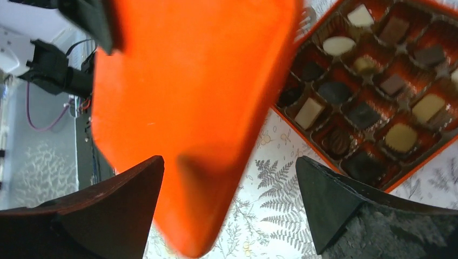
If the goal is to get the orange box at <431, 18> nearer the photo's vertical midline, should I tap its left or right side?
right
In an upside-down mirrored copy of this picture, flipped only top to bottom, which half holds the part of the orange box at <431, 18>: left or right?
right
